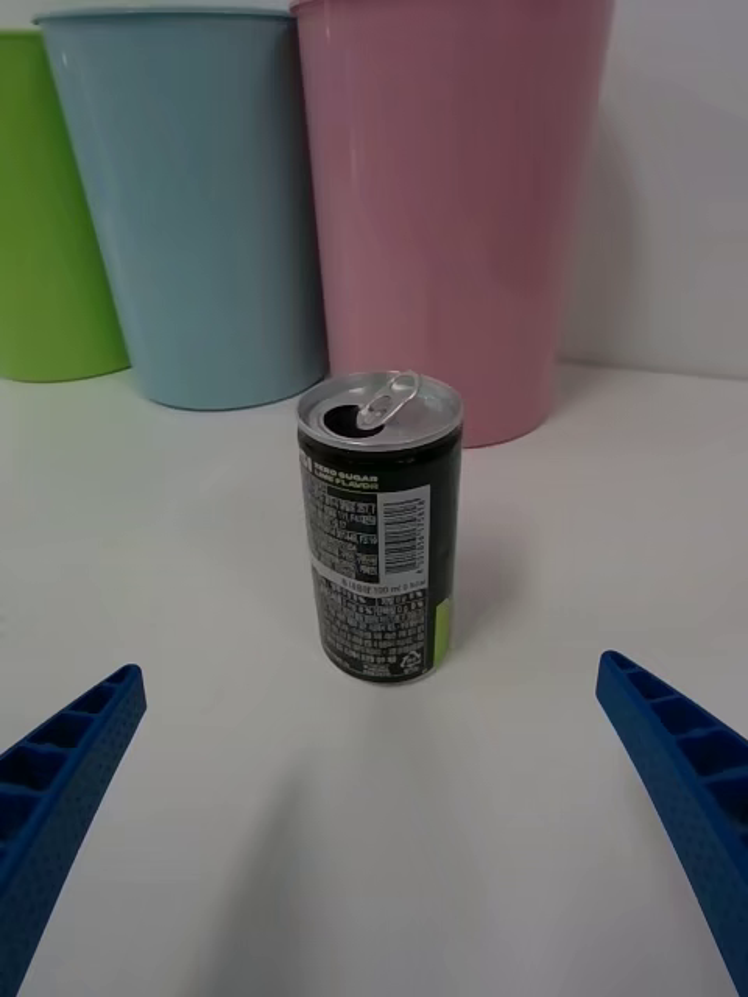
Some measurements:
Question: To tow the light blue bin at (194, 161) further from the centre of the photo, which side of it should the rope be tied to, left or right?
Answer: left

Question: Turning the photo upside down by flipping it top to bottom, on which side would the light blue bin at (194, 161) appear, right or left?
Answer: left

